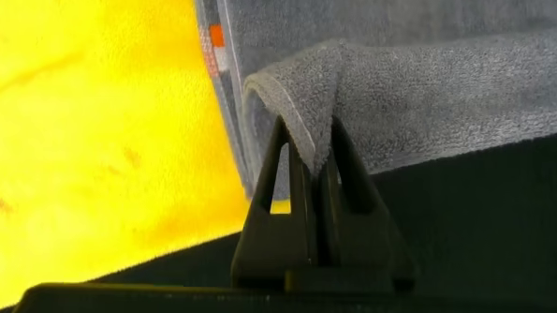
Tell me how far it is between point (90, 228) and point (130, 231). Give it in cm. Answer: ~2.3 centimeters
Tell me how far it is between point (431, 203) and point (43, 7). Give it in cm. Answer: ~27.7 centimeters
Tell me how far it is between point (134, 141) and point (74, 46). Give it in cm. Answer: ~6.3 centimeters
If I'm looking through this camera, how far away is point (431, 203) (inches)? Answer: ~8.8 inches
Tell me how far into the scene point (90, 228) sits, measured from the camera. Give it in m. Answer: ~0.175 meters
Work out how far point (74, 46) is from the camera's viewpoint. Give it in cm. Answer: ~16.9 centimeters
